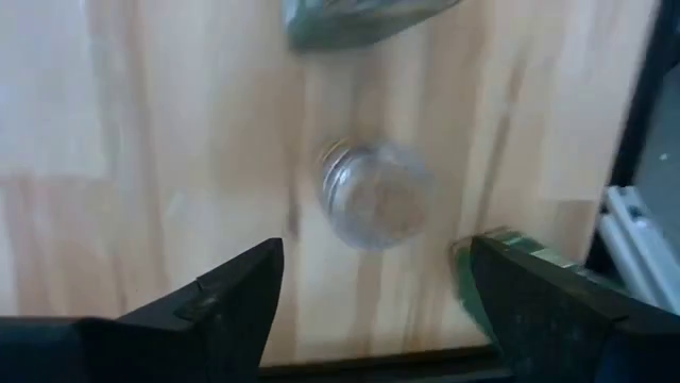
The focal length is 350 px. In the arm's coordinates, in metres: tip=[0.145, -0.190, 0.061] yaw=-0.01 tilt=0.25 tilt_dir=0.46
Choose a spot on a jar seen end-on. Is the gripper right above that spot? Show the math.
Jar seen end-on: pixel (378, 194)
Where the gripper would land: (331, 198)
Error right in the image ≈ 0.025 m
Error up in the image ≈ 0.001 m
Image right, in the arm's axes = (cos(yaw), sin(yaw)) = (cos(-0.01), sin(-0.01)) = (1.000, -0.010)
Image up, in the arm's axes = (-sin(yaw), cos(yaw)) = (0.010, 1.000)
Move = error right × image right + error up × image up = 0.025 × (1.000, -0.010) + 0.001 × (0.010, 1.000) = (0.025, 0.001) m
New position = tip + move = (0.145, -0.190) + (0.025, 0.001) = (0.170, -0.189) m
Distance to move = √(0.025² + 0.001²) = 0.025 m
Lined up (within 0.02 m)? 0.025 ≥ 0.02, so no
